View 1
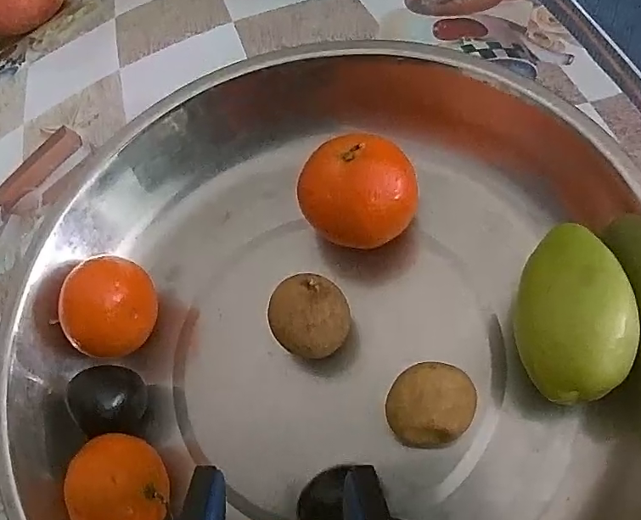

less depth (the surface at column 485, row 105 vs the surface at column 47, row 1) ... The surface at column 485, row 105.
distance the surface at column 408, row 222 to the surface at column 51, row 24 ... 0.31 m.
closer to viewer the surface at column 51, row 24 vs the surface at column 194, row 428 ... The surface at column 194, row 428.
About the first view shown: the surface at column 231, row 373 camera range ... 0.17 m.
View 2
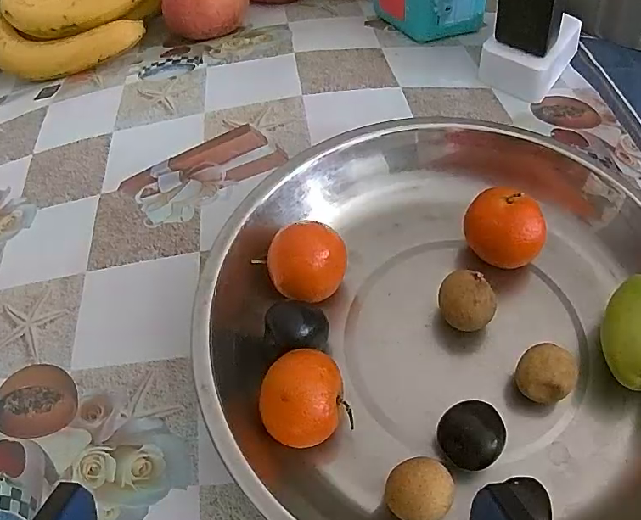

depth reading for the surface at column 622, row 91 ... 0.34 m.
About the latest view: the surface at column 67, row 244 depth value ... 0.28 m.
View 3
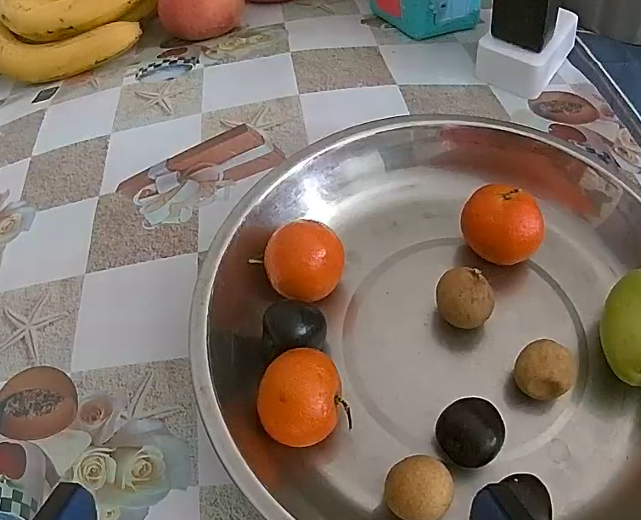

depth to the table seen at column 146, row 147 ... 0.33 m.
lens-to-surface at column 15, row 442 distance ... 0.21 m.
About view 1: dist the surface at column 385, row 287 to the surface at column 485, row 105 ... 0.08 m.
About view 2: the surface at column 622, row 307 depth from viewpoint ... 0.20 m.
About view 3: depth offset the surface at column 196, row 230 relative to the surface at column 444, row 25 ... -0.10 m.
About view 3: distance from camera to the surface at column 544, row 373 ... 0.19 m.
